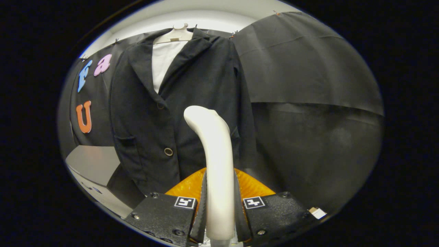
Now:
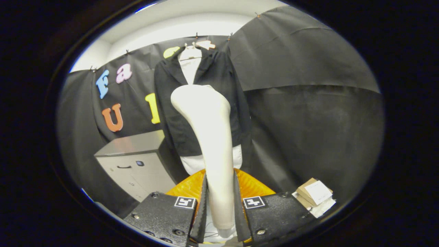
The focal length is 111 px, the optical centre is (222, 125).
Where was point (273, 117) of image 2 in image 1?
[281, 144]
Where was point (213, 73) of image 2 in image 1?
[205, 66]
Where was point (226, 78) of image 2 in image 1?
[227, 76]
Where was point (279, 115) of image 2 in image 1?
[291, 144]
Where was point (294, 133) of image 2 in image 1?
[306, 169]
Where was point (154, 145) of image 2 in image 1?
[107, 178]
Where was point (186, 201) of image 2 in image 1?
on the gripper
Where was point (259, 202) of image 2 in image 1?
on the gripper
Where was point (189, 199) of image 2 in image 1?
on the gripper
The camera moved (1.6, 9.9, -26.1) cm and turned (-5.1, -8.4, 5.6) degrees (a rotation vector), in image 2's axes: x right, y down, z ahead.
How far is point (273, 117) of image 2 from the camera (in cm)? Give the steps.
Same point in image 1: (281, 144)
Lens distortion: too large to triangulate
Depth by eye ≈ 70.1 cm
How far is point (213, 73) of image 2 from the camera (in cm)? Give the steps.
Same point in image 1: (205, 66)
Lens distortion: too large to triangulate
Depth by eye ≈ 50.5 cm
